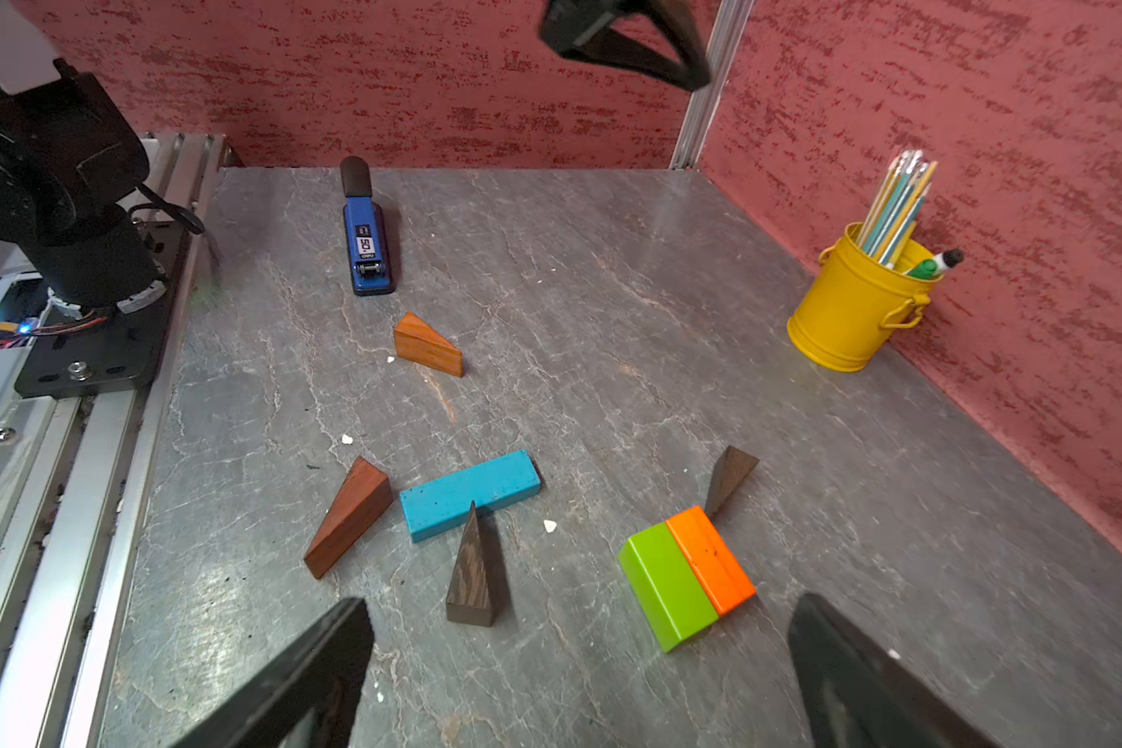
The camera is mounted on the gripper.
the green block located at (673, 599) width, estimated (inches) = 1.5
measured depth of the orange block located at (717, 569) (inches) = 10.8
